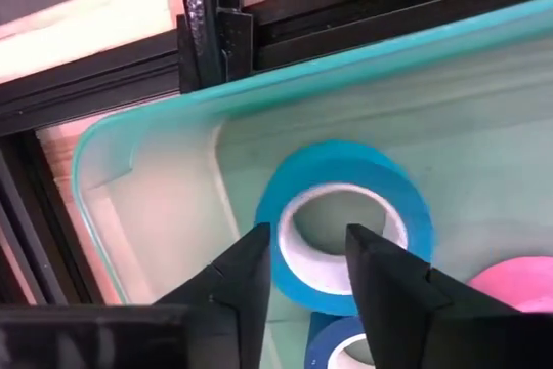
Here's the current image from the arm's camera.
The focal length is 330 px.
Tell the distance of the fingers tips to the dark-blue roll @ (x=333, y=347). Measure in cm.
5.0 cm

Tell me if the tool tip is pointed at the light-blue tape roll @ (x=398, y=205) with no more than 5 cm of miss. Answer yes or no.
yes

Please say distance from gripper finger tip until the pink roll @ (x=533, y=292). Measure in cm.
7.8 cm

From where this photo was taken, how far away is the light-blue tape roll @ (x=398, y=205) in cm?
10.6 cm

